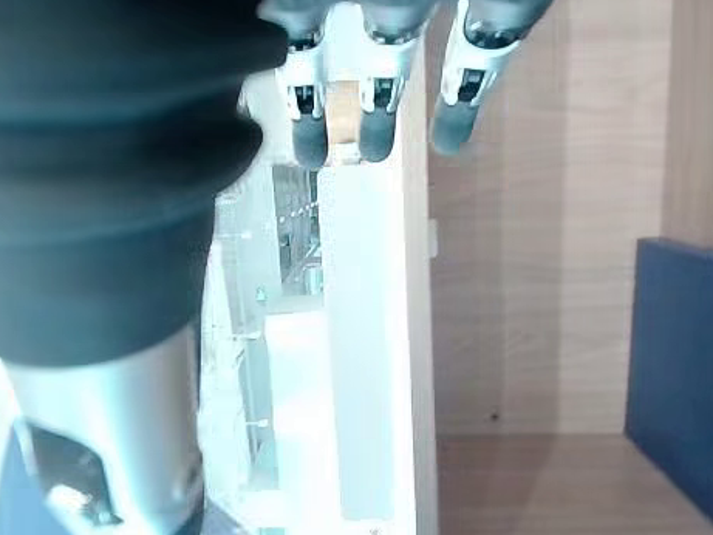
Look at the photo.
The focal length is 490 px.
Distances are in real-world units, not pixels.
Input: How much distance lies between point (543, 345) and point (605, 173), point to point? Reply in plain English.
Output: In the real scene, point (543, 345) and point (605, 173) are separated by 18.7 cm, point to point.
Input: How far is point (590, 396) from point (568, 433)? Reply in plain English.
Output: Point (568, 433) lies at a distance from point (590, 396) of about 4.7 cm.
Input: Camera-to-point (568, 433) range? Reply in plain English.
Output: Point (568, 433) lies at roughly 56.7 cm from the camera.
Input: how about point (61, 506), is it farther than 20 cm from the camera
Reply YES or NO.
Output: NO
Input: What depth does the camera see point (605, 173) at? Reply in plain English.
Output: The distance from the camera to point (605, 173) comes out to 54.6 cm.
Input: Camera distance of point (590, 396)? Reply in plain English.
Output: The camera sees point (590, 396) at a depth of 56.5 cm.
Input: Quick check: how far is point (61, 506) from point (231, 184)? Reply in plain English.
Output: The 3D distance between point (61, 506) and point (231, 184) comes to 5.9 cm.
